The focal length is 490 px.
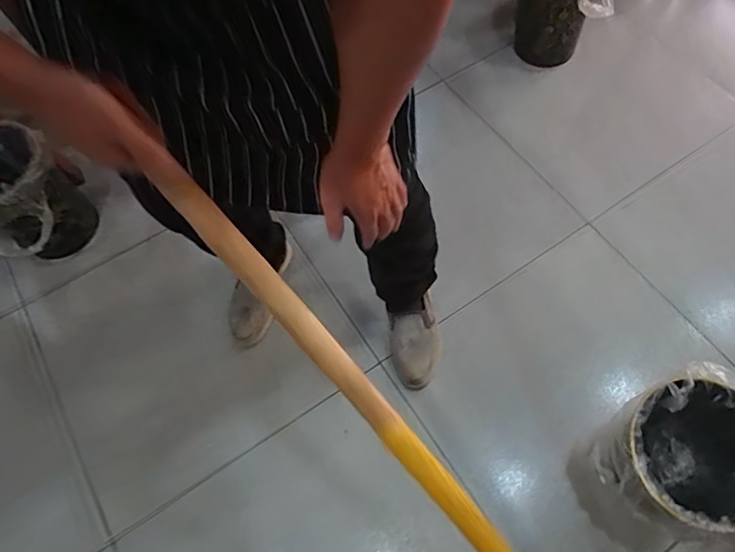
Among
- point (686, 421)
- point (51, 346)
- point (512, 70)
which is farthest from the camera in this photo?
point (512, 70)

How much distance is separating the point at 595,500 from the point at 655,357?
1.066 ft

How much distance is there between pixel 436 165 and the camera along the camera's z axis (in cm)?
117.5

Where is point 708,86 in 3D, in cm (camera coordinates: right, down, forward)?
(94.0, -52.3, 127.7)

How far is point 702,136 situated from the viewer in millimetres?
1206

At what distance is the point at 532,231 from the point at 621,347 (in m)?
0.324

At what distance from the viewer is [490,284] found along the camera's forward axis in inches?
42.86

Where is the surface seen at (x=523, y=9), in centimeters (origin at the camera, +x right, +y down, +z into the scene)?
(42.8, -71.8, 132.1)

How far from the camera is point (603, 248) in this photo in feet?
3.577

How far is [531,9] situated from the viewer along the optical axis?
4.189 ft

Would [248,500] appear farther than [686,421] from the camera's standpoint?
Yes

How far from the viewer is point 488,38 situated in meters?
1.505

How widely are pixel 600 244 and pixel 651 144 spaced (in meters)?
0.388

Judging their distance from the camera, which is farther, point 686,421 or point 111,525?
point 111,525

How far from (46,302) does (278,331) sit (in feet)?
1.812

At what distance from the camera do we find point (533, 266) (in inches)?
42.88

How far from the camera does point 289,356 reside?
112.7 cm

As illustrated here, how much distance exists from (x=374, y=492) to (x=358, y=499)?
1.34 inches

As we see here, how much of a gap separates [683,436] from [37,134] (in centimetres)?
144.9

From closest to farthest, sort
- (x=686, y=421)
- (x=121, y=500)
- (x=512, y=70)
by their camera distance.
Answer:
(x=686, y=421), (x=121, y=500), (x=512, y=70)

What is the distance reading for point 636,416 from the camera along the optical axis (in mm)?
707

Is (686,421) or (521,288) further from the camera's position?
(521,288)

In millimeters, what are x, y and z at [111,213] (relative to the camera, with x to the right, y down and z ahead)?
(-669, -162, 1414)
